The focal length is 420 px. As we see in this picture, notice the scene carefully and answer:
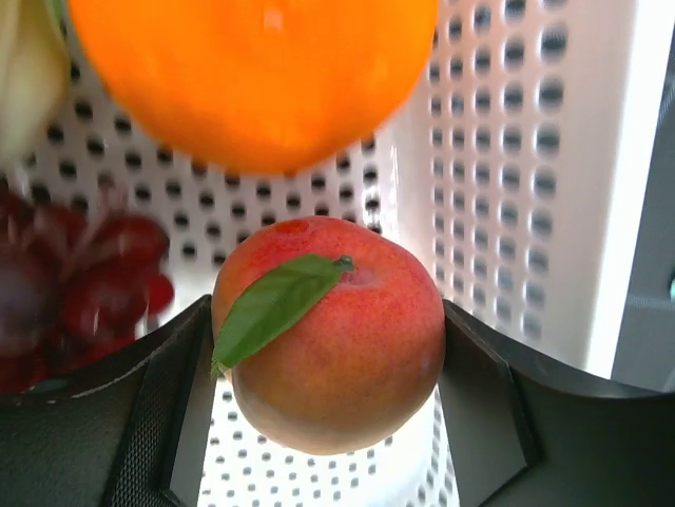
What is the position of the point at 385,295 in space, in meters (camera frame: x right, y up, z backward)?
(0.012, -0.010, -0.111)

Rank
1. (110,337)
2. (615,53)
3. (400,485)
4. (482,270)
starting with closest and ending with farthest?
(615,53) < (110,337) < (482,270) < (400,485)

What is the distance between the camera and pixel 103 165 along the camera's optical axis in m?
0.142

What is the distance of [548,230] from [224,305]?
0.092 meters

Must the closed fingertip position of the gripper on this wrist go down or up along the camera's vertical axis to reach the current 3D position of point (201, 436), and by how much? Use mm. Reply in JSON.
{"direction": "down", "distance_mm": 33}

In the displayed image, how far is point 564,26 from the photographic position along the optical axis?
0.093m

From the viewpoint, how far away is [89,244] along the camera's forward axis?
0.112 metres

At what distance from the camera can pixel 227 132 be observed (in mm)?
100

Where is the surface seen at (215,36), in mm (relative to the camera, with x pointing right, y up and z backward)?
(-27, 48, -90)

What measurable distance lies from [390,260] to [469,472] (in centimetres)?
5.9

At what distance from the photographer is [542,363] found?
85 millimetres

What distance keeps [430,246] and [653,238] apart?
0.138 m

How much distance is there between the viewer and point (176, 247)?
0.157 metres

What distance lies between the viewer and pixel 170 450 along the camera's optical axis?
94mm

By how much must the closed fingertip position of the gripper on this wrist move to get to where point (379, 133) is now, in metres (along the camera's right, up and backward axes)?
(0.019, 0.066, -0.011)

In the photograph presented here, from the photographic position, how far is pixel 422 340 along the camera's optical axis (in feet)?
0.363

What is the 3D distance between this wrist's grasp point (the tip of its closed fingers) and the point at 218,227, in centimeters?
5.2

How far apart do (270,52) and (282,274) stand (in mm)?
52

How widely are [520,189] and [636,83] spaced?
38 mm

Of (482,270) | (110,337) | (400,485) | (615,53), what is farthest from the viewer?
(400,485)

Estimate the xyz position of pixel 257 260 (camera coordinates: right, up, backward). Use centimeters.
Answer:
(-2.3, -0.1, -11.7)

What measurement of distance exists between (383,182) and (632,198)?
0.295 feet

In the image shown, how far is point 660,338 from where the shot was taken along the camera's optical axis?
249 mm

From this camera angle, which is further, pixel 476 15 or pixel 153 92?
pixel 476 15

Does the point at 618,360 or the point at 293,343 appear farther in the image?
the point at 618,360

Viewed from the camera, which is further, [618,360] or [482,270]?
[618,360]

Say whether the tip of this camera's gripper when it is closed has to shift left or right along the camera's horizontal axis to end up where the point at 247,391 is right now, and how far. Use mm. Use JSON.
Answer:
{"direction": "left", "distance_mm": 20}
